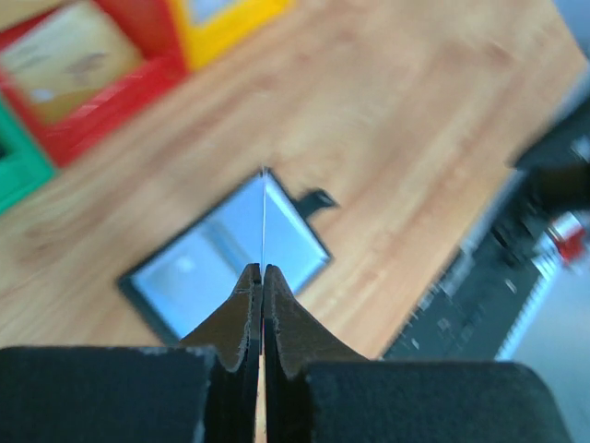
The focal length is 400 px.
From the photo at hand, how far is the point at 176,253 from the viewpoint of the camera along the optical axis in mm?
295

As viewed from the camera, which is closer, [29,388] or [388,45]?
[29,388]

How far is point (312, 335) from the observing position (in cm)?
8.4

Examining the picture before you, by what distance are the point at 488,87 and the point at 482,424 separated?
0.55m

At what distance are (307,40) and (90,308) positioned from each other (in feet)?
1.00

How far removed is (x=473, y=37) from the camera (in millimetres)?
501

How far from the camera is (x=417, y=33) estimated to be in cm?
45.6

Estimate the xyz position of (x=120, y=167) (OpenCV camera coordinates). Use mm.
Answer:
(-132, -41, 293)

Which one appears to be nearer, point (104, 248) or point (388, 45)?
point (104, 248)

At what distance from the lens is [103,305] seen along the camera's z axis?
27.7 centimetres

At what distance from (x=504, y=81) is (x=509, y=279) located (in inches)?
9.72

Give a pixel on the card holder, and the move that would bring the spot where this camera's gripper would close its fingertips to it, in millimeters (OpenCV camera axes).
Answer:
(223, 254), offset (-45, 7, 164)

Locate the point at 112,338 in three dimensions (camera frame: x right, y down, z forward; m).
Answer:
(-0.132, 0.084, 0.277)

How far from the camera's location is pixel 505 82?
52.0 centimetres

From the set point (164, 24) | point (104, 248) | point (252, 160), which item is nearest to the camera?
point (164, 24)

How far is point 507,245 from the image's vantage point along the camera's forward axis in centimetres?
47.3

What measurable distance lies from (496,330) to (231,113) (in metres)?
0.37

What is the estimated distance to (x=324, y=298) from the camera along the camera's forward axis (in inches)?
14.28
